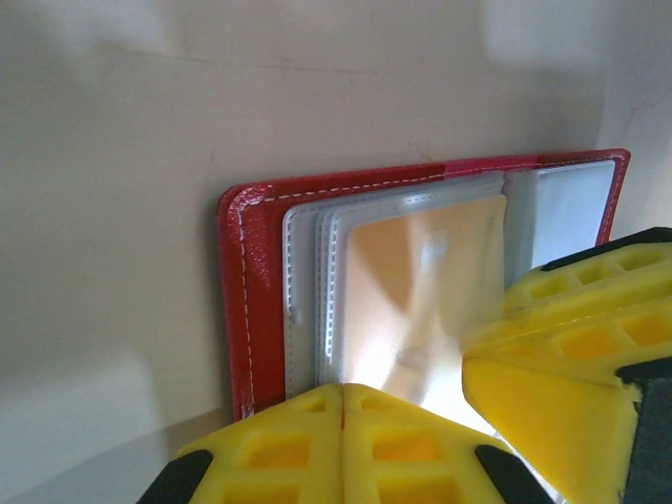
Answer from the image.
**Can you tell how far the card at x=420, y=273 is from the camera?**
Roughly 10.0 cm

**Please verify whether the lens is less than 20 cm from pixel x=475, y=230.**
Yes

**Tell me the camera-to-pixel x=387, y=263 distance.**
Roughly 9.2 cm

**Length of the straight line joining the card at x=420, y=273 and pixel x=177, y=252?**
Roughly 5.6 cm

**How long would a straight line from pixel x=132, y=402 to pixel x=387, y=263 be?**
Roughly 5.7 cm

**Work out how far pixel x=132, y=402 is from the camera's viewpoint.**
Roughly 7.5 cm

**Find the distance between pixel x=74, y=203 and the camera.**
Roughly 6.0 cm

